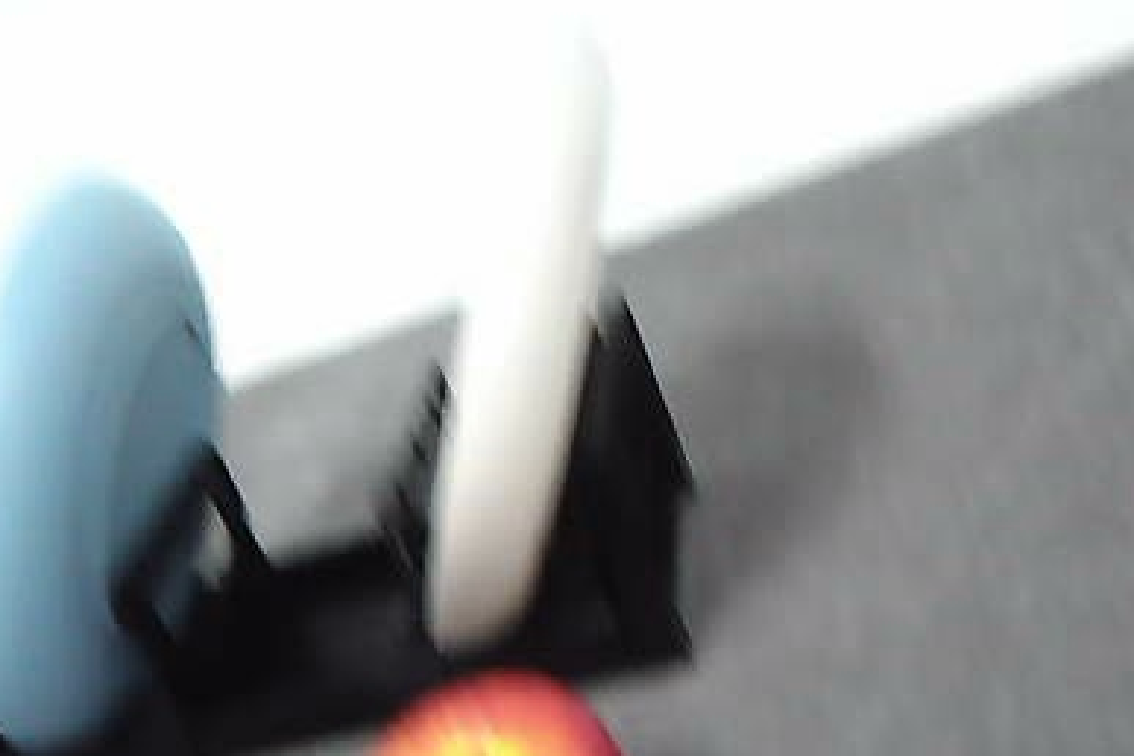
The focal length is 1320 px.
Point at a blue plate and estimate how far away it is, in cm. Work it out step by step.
Position in the image: (95, 388)
Endpoints: (4, 736), (146, 201)
Size in the image = sqrt((146 - 4)**2 + (736 - 201)**2) = 554 px
Physical size ~ 18.5 cm
Depth = focal length * physical size / size in the image = 1320 * 18.5 / 554 = 44.1 cm
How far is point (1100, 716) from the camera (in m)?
0.33
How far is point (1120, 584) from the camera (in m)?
0.37
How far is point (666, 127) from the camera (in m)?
0.73
